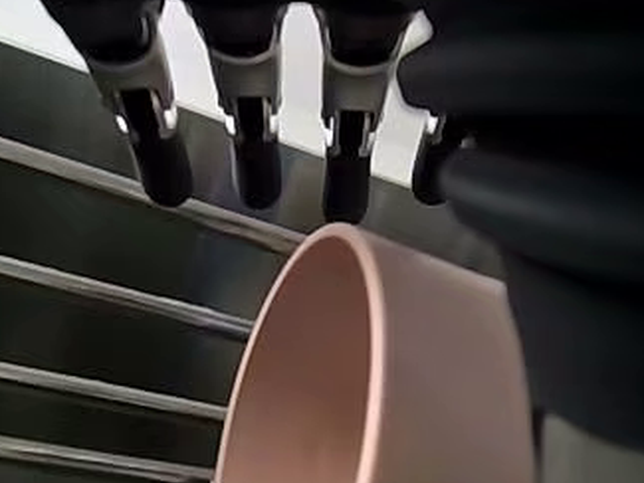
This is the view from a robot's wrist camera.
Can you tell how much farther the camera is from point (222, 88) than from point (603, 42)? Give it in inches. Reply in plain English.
Looks like 4.6 inches.
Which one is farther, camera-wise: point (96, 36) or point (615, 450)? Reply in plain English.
Point (96, 36) is more distant.
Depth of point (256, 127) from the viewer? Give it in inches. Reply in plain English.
It's 6.9 inches away.
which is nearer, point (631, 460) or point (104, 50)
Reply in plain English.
Going with point (631, 460).
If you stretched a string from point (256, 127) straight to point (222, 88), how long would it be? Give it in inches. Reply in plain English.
~0.5 inches
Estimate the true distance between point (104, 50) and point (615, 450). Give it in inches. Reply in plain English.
About 4.9 inches apart.
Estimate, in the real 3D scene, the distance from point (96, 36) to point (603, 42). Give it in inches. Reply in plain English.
Looks like 4.3 inches.
